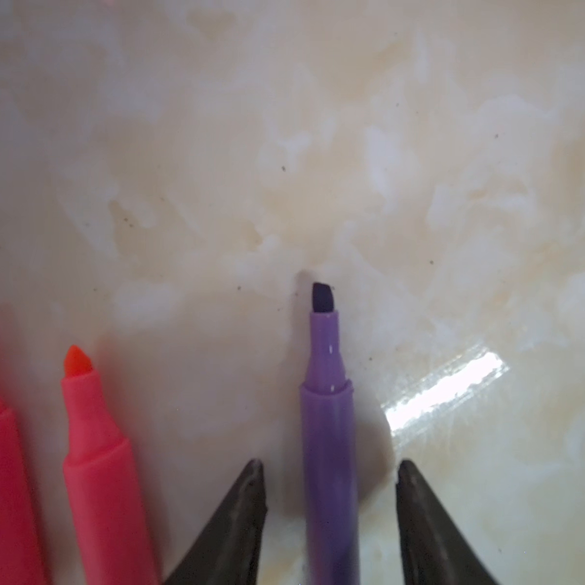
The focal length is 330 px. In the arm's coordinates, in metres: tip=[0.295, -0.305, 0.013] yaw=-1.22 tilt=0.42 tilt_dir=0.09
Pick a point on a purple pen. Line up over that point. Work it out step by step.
Purple pen: pixel (329, 464)
Spot straight below the gripper: (325, 481)
Offset right in the picture ≈ 0.001 m
Offset up in the picture ≈ 0.007 m
Picture right, in the arm's axes = (cos(yaw), sin(yaw)) = (cos(-1.22), sin(-1.22)) = (0.344, -0.939)
Picture up, in the arm's axes = (-sin(yaw), cos(yaw)) = (0.939, 0.344)
Move = offset right * picture right + offset up * picture up = 0.001 * (0.344, -0.939) + 0.007 * (0.939, 0.344) = (0.007, 0.001) m
Goal = tip + move = (0.295, -0.305) + (0.007, 0.001) = (0.302, -0.304) m
Distance to move = sqrt(0.007^2 + 0.001^2) = 0.007 m
Lined up before the move (within 0.02 m)? 0.007 < 0.02, so yes
